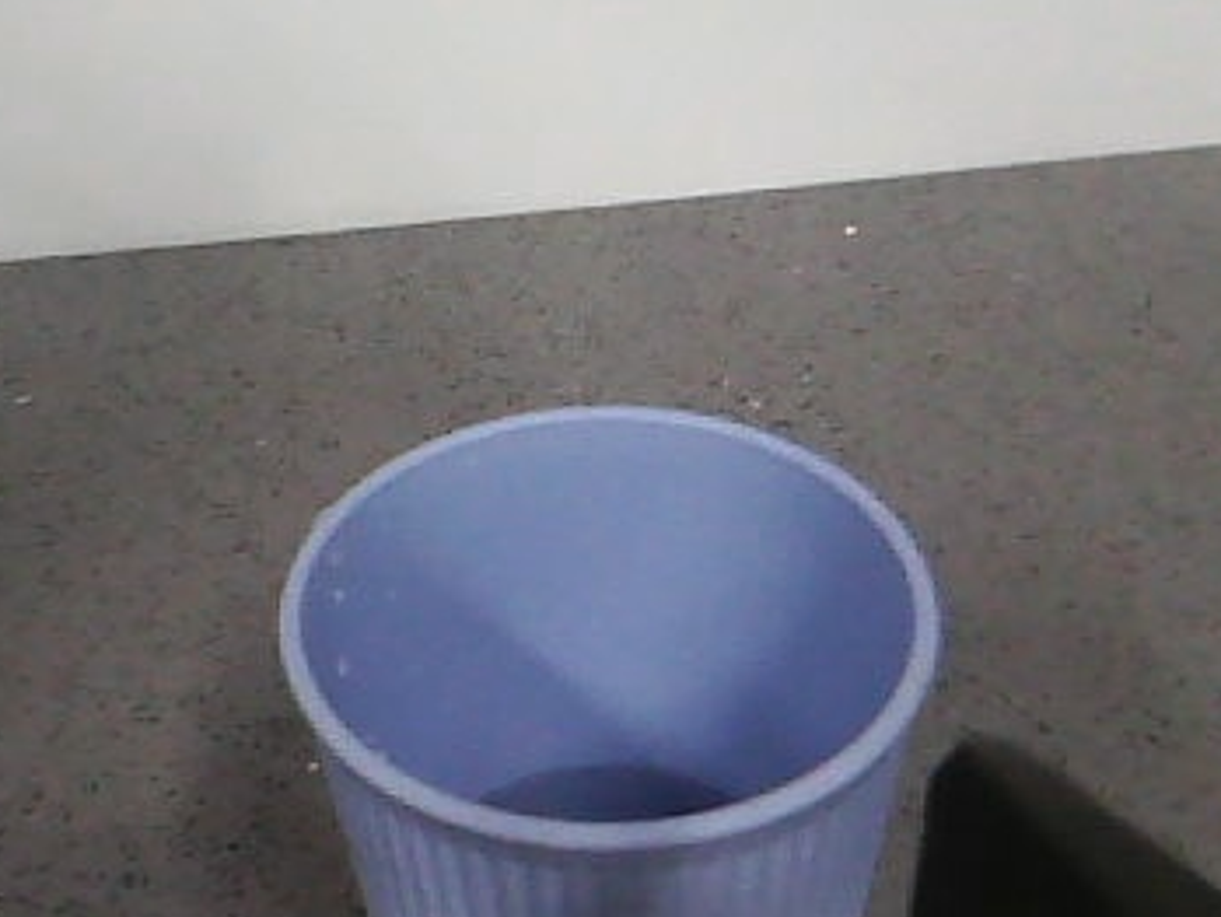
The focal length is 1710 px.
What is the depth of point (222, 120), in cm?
50.7
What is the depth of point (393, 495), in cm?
24.0
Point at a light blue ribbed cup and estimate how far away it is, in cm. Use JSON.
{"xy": [613, 649], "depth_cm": 26.0}
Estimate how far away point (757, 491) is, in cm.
24.0
